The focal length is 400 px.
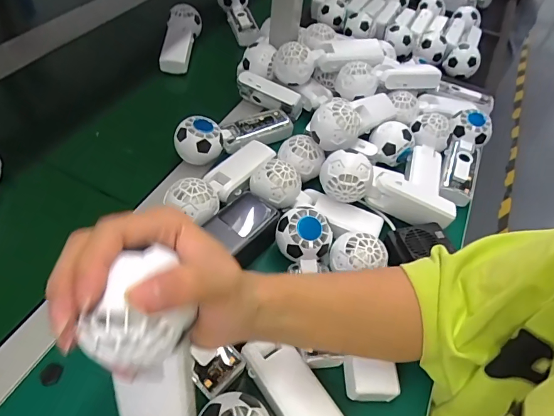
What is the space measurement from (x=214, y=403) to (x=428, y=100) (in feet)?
1.792

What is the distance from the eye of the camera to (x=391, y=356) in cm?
35.0

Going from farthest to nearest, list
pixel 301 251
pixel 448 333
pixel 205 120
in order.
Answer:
pixel 205 120, pixel 301 251, pixel 448 333

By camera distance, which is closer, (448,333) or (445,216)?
(448,333)

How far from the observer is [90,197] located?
52.4cm

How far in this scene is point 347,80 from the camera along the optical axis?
0.595 meters

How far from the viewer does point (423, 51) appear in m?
0.724

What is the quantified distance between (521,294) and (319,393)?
7.24 inches

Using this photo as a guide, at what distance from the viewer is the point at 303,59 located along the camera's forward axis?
0.598m

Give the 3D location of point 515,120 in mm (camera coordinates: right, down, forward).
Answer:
(1260, -464, 2083)

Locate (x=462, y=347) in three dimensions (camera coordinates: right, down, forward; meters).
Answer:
(0.151, 0.114, 0.321)

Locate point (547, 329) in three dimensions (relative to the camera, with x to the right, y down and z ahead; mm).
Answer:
(189, 85, 274)

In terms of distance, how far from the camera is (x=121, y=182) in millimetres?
532

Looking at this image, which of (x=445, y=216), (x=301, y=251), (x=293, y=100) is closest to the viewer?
(x=301, y=251)

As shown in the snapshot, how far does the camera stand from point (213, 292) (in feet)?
0.660

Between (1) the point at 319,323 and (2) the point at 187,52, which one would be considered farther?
(2) the point at 187,52

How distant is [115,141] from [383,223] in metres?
0.394

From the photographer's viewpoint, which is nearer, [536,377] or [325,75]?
[536,377]

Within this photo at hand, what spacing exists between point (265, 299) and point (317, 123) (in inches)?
11.95

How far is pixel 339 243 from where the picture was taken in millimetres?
438

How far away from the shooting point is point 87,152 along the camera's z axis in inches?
21.87

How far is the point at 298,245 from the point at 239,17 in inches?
23.00

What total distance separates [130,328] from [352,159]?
1.092 ft
